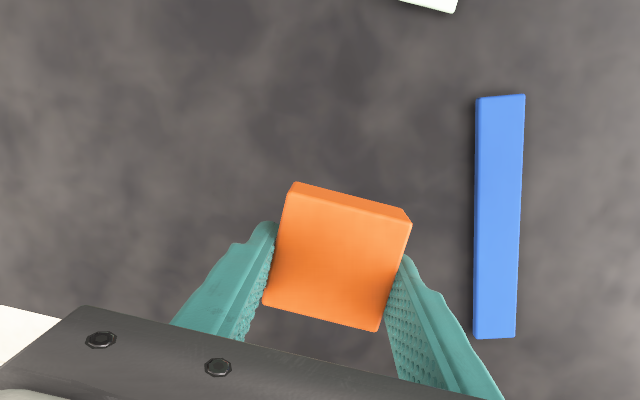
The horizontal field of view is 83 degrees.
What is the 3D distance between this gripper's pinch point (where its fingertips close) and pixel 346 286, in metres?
0.026

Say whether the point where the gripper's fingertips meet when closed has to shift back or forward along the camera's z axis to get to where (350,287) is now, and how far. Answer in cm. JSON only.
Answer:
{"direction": "back", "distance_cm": 2.4}

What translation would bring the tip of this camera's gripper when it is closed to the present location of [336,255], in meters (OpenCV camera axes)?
(0.002, -0.006, -0.027)

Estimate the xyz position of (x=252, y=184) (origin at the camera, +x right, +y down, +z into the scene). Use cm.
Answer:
(-4.9, -1.1, 26.3)

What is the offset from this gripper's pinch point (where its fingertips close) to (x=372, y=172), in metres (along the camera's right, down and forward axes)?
(0.032, -0.049, 0.074)

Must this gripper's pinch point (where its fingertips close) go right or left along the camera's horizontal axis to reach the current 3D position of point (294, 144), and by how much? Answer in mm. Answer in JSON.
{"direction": "left", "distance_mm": 23}

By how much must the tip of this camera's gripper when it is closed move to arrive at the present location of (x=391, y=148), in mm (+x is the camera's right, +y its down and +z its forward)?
(45, -66, 70)

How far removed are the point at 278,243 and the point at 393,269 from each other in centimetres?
5.1

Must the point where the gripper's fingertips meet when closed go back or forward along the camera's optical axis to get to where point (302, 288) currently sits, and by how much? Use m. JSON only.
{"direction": "back", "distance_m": 0.023}

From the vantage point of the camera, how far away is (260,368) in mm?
65

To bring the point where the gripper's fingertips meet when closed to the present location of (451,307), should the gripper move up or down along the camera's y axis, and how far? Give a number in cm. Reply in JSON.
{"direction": "down", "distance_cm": 5.3}

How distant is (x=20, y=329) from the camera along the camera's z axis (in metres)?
1.300

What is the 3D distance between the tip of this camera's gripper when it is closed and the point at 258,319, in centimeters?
13.6

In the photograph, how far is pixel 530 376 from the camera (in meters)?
0.291

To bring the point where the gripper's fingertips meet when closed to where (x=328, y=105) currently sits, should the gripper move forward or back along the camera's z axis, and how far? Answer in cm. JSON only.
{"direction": "forward", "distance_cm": 6.4}

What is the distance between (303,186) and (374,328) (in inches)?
2.84

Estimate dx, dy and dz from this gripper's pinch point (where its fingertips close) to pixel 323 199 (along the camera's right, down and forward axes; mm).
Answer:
(-4, -30, -31)

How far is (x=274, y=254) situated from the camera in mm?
157

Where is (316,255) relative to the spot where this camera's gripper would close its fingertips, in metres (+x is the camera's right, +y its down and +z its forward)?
(-0.007, -0.006, -0.027)

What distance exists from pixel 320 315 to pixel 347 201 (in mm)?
53
